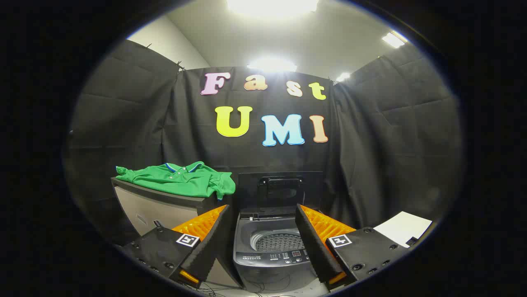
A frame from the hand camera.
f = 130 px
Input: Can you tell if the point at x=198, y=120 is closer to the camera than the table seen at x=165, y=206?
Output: No.
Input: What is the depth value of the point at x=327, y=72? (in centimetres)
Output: 223.6 centimetres.
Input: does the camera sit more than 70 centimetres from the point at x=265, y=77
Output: Yes.
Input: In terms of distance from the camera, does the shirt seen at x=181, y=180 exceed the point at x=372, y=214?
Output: No.
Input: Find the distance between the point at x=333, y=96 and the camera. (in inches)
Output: 49.0 inches.
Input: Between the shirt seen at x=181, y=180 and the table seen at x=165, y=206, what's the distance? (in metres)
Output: 0.113 metres.
